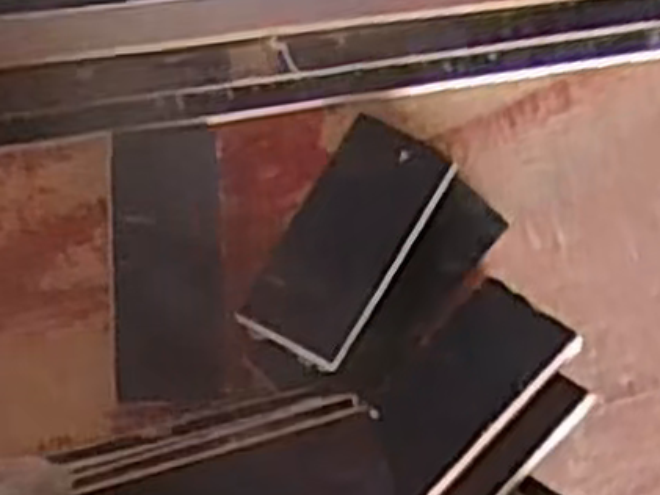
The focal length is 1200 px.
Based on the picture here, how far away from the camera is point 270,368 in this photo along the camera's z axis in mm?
643

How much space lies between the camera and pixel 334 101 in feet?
2.244

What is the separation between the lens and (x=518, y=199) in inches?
28.14

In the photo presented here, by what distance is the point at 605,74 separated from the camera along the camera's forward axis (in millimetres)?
738

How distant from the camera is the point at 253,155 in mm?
665

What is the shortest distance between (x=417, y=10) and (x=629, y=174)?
0.526ft

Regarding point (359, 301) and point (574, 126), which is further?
point (574, 126)

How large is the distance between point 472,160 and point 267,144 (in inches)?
4.84

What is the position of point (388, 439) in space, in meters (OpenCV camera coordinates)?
(0.030, 0.100, 0.636)

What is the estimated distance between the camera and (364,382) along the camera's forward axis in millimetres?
641

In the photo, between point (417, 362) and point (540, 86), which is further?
point (540, 86)

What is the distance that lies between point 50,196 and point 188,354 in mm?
116

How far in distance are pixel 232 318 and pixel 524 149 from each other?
20.4 centimetres

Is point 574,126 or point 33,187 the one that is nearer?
point 33,187

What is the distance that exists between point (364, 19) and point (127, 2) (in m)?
0.134

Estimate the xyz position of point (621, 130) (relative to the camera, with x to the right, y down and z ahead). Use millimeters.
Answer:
(169, -69, 738)

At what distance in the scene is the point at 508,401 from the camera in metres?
0.652

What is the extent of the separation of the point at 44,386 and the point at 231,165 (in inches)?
6.20

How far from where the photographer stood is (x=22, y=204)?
0.646m

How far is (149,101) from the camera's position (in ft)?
2.146

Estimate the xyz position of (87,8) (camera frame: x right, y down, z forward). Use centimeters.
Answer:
(-13.0, -12.8, 63.6)
